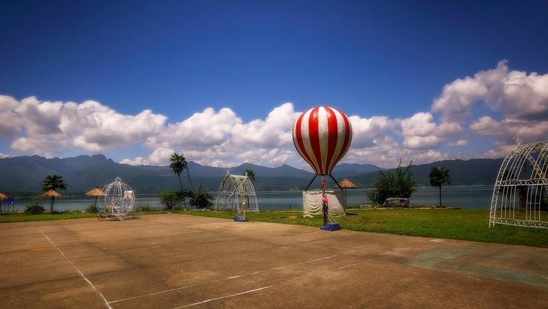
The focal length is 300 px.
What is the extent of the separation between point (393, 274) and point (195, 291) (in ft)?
18.2

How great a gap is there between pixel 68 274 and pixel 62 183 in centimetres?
5274

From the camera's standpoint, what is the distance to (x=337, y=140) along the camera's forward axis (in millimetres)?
26358

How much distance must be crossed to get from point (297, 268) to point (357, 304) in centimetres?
325

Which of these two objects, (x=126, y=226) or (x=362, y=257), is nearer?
(x=362, y=257)

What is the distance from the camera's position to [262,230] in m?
19.0

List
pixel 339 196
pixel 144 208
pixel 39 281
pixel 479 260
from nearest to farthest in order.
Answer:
1. pixel 39 281
2. pixel 479 260
3. pixel 339 196
4. pixel 144 208

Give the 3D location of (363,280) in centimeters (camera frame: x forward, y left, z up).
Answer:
(830, -241, -342)

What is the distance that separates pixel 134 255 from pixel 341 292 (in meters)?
8.67

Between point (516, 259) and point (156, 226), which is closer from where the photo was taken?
point (516, 259)

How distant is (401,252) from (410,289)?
4.59 m

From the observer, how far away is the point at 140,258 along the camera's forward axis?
1149cm

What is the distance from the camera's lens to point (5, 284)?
328 inches

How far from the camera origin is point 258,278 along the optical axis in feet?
28.0

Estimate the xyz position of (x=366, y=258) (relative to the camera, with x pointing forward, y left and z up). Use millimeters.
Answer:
(10952, -3305, -3719)

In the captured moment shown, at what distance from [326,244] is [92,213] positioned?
118 feet

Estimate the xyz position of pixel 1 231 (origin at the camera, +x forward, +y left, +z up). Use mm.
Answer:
(20751, 19213, -5458)

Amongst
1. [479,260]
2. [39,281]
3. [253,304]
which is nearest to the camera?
[253,304]

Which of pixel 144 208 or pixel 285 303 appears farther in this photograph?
pixel 144 208

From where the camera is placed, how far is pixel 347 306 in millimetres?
6486

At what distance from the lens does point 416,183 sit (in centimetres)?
5138

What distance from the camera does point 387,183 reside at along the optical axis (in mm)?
53110

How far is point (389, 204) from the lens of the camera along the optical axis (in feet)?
155
